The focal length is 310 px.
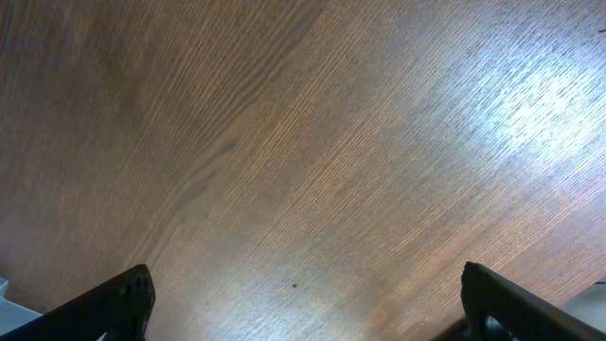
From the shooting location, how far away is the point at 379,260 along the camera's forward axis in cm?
30.8

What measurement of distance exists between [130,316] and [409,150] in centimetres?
23.0

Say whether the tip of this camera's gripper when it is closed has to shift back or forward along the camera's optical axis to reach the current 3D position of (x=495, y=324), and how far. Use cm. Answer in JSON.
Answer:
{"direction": "back", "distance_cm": 2.1}

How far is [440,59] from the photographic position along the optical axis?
0.228m

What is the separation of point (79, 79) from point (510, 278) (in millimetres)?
440

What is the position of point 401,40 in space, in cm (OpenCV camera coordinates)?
(7.4, -9.4, 22.3)

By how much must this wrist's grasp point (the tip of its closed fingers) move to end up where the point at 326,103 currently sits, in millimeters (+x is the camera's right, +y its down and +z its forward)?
(21, -87, 149)

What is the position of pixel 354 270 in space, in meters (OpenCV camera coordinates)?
(0.056, 0.104, 0.315)

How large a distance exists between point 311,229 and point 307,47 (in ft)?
0.533

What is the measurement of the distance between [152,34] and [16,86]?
12.6 cm

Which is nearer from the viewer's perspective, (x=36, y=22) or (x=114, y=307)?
(x=114, y=307)

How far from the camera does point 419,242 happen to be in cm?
29.8

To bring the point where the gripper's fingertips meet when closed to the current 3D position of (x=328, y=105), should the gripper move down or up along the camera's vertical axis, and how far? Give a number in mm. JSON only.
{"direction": "up", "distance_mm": 86}

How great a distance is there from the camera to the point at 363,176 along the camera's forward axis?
270 millimetres

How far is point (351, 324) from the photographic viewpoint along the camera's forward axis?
13.69 inches

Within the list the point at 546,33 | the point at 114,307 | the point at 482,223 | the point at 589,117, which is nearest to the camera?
the point at 114,307

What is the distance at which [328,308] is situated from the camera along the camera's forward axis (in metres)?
0.338

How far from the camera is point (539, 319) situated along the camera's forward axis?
0.206ft

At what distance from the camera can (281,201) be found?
11.14 inches

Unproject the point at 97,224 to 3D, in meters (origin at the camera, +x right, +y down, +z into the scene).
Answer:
(-0.200, 0.055, 0.300)

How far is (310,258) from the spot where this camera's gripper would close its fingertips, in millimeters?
222

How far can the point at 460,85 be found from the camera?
0.235m

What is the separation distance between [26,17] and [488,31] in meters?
0.337

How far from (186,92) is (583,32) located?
29.6cm

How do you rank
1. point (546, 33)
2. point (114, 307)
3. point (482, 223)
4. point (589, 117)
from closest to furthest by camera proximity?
point (114, 307), point (546, 33), point (589, 117), point (482, 223)

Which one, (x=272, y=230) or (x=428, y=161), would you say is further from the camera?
(x=272, y=230)

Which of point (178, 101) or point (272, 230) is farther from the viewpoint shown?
point (272, 230)
